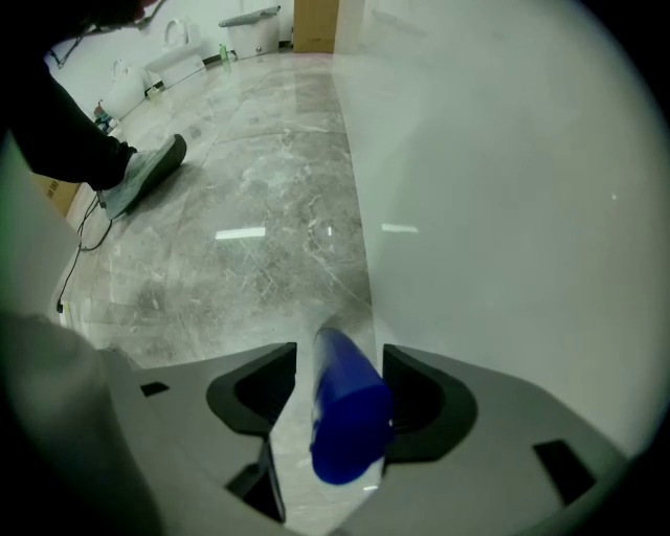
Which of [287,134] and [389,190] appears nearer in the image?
[389,190]

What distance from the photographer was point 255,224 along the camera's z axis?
247 mm

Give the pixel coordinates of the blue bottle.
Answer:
[344, 419]

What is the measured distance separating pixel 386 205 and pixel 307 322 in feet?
0.653

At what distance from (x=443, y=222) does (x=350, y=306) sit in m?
0.168

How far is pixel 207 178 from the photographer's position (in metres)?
0.258

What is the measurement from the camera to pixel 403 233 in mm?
172

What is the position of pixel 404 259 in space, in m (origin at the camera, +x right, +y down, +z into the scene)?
(0.076, -0.010, 0.174)

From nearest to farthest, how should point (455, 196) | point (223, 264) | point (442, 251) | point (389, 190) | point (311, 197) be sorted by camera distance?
1. point (455, 196)
2. point (442, 251)
3. point (389, 190)
4. point (223, 264)
5. point (311, 197)

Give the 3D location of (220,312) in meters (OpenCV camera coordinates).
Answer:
(-0.185, 0.070, 0.212)

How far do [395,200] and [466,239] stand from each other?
0.342ft

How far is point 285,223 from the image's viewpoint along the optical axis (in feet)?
0.828

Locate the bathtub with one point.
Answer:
[504, 208]

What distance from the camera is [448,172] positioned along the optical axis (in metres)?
0.106

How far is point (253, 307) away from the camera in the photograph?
220mm

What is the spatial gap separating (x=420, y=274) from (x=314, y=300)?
0.490 feet

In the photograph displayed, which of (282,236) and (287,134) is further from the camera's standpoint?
(287,134)

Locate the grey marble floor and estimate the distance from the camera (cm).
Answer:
[242, 208], 25.0 cm

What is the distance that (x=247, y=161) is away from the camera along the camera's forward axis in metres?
0.275

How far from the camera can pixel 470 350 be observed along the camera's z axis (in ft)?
0.310
